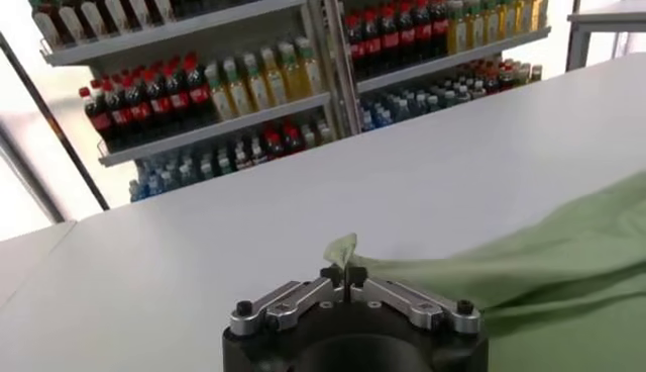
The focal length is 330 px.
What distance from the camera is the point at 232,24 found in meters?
1.402

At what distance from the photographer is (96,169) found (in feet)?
5.677

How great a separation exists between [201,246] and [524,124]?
0.513 m

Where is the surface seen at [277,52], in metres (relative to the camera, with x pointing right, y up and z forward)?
(-0.175, 0.526, 1.258)

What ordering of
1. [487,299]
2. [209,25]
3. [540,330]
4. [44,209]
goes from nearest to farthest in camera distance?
1. [540,330]
2. [487,299]
3. [209,25]
4. [44,209]

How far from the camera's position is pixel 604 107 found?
1.670 ft

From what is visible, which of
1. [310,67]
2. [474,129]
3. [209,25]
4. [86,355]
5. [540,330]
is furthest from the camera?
[310,67]

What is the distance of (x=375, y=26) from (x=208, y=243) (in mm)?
1126

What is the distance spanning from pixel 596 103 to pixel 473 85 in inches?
38.56

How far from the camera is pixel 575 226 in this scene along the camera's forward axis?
305 millimetres

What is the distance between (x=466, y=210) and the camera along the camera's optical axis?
1.209ft

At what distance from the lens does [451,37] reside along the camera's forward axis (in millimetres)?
1327

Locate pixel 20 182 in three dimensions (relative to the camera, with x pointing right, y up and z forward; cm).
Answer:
(-162.0, 4.7, 176.6)

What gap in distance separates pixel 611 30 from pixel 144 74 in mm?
1625

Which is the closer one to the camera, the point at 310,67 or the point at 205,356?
the point at 205,356

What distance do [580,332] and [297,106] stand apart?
3.776 ft

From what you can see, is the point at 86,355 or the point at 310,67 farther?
the point at 310,67

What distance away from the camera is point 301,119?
4.898ft

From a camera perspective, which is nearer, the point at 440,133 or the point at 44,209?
the point at 440,133

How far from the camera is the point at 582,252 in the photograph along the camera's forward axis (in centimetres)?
27.3

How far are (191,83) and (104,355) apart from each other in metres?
1.047

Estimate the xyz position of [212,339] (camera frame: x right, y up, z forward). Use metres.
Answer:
(-0.100, -0.134, 0.300)

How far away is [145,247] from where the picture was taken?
46.0 centimetres
